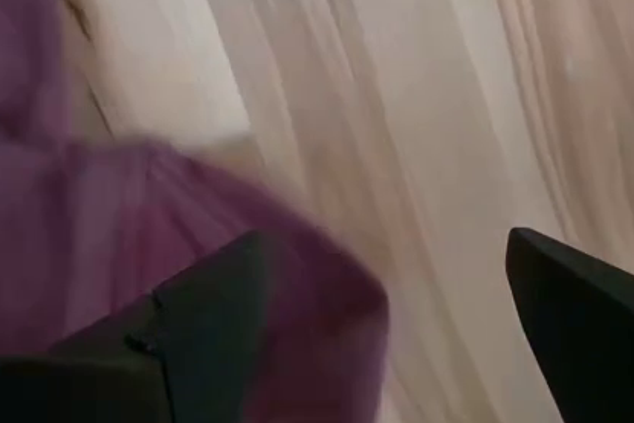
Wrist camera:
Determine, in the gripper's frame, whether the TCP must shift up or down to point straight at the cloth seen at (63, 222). Down.
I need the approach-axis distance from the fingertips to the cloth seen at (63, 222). 6.3 centimeters.
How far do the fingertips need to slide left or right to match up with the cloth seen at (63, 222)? Left: 11.4 centimeters.
